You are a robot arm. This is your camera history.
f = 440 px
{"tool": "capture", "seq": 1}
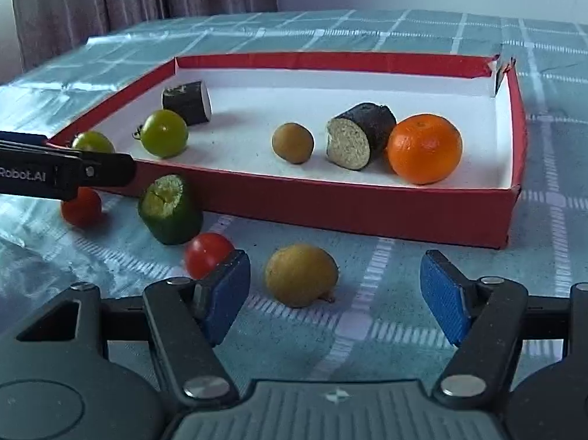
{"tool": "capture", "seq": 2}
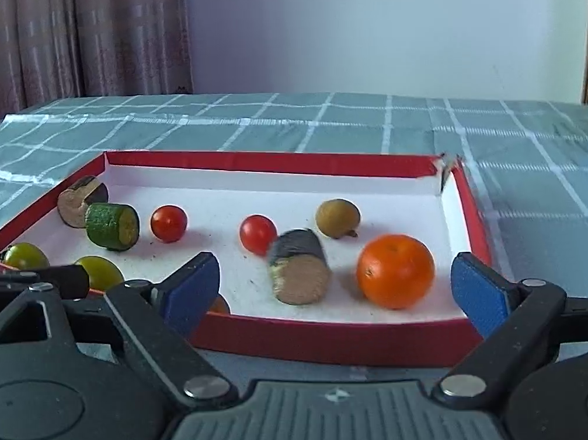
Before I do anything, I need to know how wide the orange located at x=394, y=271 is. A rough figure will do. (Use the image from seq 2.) Close to 4 centimetres.
